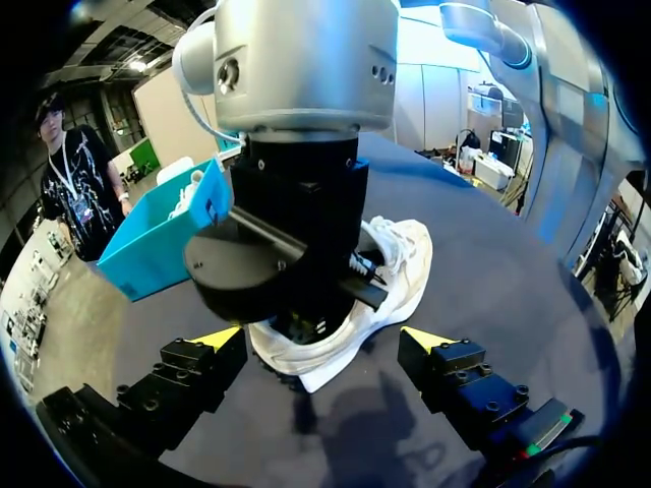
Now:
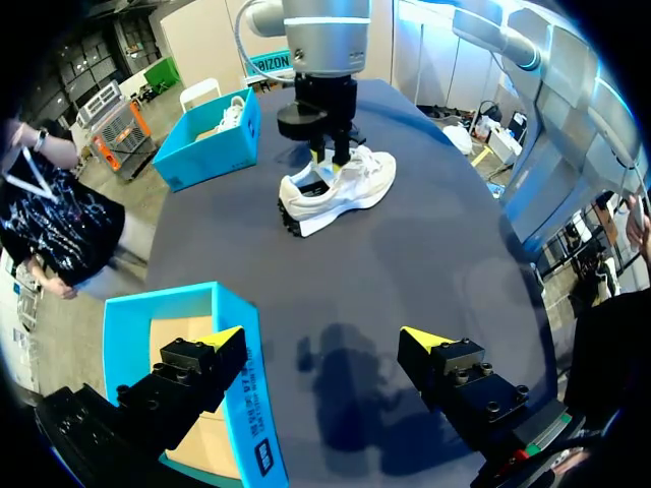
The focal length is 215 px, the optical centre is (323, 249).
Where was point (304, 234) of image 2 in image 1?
[310, 389]
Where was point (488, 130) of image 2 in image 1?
[472, 160]
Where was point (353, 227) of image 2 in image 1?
[390, 359]
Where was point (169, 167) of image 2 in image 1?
[119, 270]
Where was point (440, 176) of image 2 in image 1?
[480, 233]
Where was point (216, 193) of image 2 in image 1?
[174, 310]
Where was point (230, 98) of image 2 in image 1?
[190, 173]
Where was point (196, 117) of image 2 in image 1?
[155, 201]
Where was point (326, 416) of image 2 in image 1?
out of view
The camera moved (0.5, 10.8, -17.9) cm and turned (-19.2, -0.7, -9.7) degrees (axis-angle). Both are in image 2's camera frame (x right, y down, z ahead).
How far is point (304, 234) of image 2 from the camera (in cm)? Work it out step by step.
Same point in image 1: (310, 389)
Lens distortion: too large to triangulate
Depth ≈ 42.5 cm
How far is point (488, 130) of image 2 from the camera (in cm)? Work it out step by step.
Same point in image 1: (472, 160)
Lens distortion: too large to triangulate
Depth ≈ 163.8 cm
